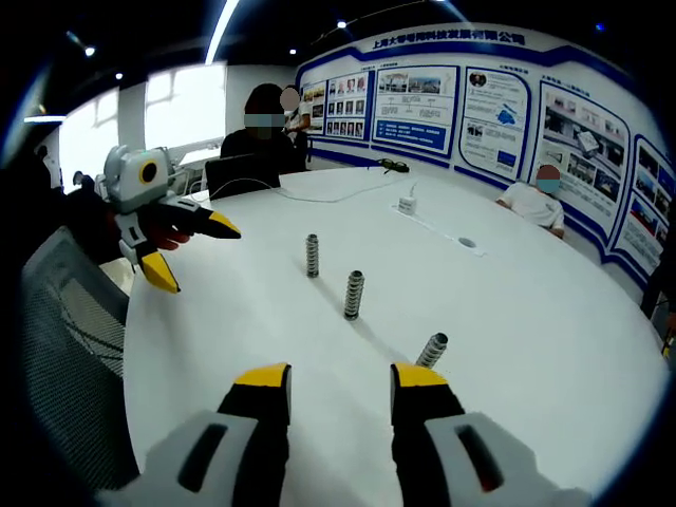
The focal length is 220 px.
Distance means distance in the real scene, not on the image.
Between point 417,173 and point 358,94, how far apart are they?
2474 millimetres

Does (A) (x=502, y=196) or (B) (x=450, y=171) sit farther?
(B) (x=450, y=171)

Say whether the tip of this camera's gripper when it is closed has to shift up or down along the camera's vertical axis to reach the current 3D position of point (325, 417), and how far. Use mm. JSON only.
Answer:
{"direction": "down", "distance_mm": 62}

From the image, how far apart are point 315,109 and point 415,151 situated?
2.430 m

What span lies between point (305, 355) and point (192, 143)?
4885mm

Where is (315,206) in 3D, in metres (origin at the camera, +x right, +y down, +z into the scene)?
(-0.064, -0.132, 0.518)

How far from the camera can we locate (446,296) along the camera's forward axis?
0.904 ft

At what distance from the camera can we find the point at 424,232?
0.436 meters

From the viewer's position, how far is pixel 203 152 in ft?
7.339

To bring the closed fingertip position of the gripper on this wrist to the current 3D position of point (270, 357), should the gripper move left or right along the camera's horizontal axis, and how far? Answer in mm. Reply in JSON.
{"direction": "left", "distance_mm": 71}

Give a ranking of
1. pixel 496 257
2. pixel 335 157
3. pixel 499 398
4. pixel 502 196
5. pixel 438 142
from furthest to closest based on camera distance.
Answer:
pixel 335 157 > pixel 438 142 > pixel 502 196 > pixel 496 257 > pixel 499 398

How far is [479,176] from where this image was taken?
1758 mm

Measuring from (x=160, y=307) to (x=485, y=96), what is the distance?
2501 millimetres

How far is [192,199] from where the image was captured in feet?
1.882

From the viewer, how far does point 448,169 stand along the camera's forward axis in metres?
2.011

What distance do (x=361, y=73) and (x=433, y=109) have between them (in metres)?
1.379

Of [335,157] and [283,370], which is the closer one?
[283,370]

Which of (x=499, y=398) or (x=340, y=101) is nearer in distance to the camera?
(x=499, y=398)

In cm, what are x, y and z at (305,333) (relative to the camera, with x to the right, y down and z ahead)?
(-3.7, 7.3, 21.7)

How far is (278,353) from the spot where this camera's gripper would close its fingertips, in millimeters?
97

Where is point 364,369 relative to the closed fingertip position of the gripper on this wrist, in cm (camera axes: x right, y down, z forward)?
(1.7, 3.7, 6.1)

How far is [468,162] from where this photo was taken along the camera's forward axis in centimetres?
179.1

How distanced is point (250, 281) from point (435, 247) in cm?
31.9

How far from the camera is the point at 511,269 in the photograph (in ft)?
1.125

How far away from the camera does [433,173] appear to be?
218.7 cm

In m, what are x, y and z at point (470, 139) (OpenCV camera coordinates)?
(1.252, -1.184, 1.662)

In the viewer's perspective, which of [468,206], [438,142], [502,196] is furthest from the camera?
[438,142]
